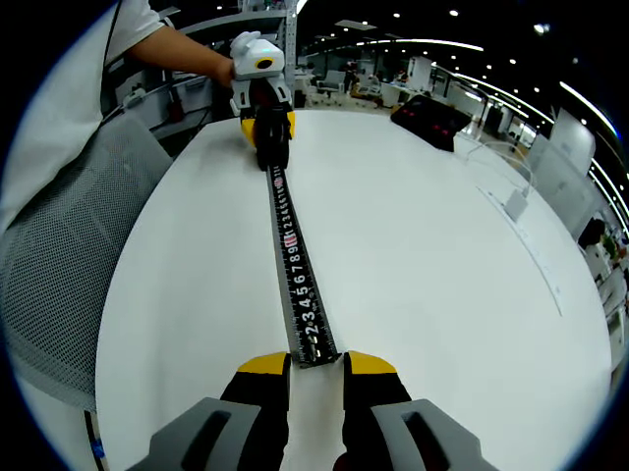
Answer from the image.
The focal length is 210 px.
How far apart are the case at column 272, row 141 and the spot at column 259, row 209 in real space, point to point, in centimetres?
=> About 10.4 cm.
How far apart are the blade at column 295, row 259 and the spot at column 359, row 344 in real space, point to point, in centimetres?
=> About 8.1 cm.
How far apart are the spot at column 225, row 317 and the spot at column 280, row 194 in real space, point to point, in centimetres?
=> About 14.3 cm.
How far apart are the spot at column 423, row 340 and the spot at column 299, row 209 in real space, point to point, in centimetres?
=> About 17.0 cm.
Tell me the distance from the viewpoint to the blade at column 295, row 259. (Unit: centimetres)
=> I'd estimate 16.5 cm.
